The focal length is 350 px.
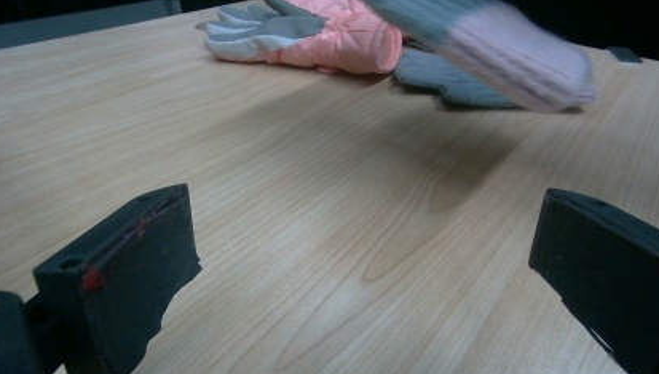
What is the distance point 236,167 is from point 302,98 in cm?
10.3

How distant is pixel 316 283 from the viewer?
0.150 metres

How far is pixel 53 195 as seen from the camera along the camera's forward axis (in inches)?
7.56

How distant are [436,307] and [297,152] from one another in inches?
5.07

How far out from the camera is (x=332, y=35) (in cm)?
30.5

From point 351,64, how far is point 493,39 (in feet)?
0.546

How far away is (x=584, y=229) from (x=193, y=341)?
12.9 cm

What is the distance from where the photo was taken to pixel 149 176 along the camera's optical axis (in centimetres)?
20.5

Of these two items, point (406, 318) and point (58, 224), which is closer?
point (406, 318)

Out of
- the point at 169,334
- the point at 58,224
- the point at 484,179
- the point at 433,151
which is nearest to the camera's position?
the point at 169,334

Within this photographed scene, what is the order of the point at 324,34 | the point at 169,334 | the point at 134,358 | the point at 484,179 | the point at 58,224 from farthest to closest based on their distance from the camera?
the point at 324,34
the point at 484,179
the point at 58,224
the point at 169,334
the point at 134,358

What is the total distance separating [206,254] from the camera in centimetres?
16.1

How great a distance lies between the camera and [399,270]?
0.156 metres

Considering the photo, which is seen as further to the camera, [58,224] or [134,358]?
[58,224]

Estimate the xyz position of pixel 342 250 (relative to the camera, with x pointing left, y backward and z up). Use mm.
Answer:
(-6, -164, -30)

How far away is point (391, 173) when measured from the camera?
0.692 feet

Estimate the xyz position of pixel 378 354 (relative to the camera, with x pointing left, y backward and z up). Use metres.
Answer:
(-0.018, -0.127, -0.061)

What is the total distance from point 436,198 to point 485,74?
0.070 meters

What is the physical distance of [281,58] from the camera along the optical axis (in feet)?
1.076

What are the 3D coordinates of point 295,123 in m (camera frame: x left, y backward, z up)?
(0.025, -0.256, 0.047)

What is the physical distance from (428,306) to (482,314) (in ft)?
0.071

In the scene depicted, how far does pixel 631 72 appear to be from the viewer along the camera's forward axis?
34.5 centimetres

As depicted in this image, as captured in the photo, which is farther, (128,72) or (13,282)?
(128,72)
